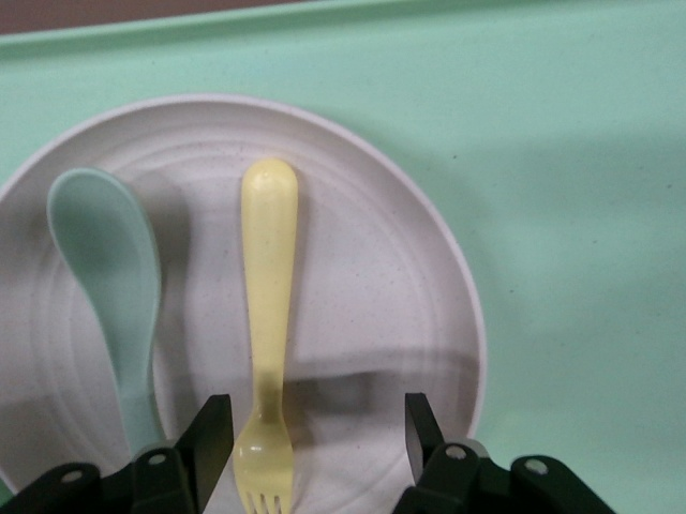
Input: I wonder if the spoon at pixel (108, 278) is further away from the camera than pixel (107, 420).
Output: No.
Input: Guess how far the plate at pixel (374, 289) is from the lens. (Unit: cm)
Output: 17.1 centimetres or so.
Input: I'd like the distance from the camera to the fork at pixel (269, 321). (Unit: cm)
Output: Approximately 16.6 centimetres.
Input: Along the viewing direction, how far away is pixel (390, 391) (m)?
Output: The depth is 0.178 metres.
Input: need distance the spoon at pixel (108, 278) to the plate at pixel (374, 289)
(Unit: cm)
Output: Close to 10.2 centimetres.
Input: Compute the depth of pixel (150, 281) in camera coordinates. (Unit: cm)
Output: Maybe 15.6 centimetres.
